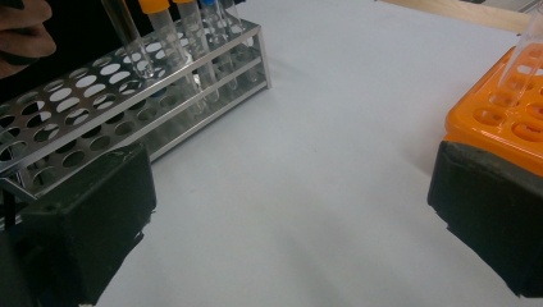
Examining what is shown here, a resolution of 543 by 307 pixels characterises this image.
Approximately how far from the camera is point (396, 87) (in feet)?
0.95

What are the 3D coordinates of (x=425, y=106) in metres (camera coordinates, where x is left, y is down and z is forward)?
(-0.147, -0.044, 0.264)

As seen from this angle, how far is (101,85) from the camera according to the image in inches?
9.48

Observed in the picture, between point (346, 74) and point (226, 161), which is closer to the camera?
point (226, 161)

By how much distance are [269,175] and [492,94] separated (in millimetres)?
174

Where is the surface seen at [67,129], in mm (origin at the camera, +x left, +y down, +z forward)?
(151, -17, 204)

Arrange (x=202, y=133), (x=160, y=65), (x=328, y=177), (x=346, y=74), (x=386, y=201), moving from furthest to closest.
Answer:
(x=346, y=74) > (x=202, y=133) > (x=160, y=65) > (x=328, y=177) > (x=386, y=201)

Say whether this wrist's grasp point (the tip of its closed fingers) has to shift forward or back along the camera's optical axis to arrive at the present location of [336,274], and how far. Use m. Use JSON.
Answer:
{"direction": "forward", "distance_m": 0.066}

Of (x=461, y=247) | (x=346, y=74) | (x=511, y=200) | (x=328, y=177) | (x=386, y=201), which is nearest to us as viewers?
(x=511, y=200)

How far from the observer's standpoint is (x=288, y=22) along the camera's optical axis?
429 mm

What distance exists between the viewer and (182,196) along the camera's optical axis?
23.9 centimetres

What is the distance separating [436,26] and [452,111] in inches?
9.08

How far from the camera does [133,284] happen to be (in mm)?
194

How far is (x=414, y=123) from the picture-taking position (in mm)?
252

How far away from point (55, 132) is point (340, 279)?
0.23 metres

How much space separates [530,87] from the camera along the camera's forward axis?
0.638 feet

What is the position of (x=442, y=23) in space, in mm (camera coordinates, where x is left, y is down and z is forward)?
(-223, -169, 359)

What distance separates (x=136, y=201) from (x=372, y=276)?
155 millimetres

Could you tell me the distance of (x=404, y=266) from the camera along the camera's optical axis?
17.4 centimetres

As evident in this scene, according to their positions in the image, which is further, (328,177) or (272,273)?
(328,177)

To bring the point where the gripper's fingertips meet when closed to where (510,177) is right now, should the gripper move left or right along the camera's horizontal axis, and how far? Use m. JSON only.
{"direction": "right", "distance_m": 0.046}

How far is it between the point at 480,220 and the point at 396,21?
0.39 m

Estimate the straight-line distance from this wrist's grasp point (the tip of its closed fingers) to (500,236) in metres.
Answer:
0.07

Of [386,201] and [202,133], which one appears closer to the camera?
[386,201]

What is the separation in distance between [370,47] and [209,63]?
0.21 m

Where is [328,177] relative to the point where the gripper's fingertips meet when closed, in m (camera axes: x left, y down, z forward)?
(-0.038, 0.013, 0.116)

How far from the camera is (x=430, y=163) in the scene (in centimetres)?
22.2
